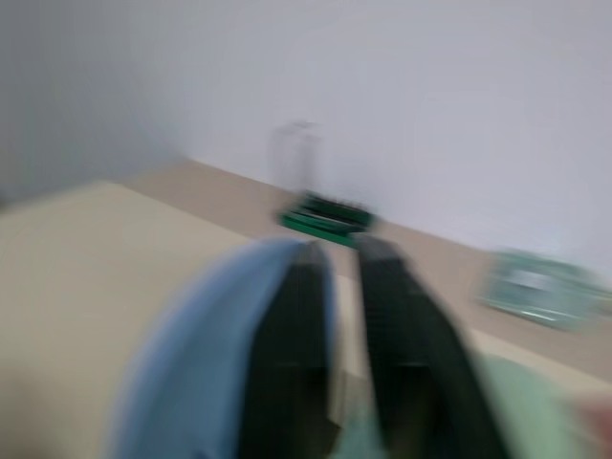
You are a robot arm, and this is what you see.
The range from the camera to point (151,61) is 844 millimetres.
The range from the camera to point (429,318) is 67 millimetres.
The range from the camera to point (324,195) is 776 millimetres.
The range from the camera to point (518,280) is 521 millimetres.
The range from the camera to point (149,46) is 827 millimetres.
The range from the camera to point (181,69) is 815 millimetres.
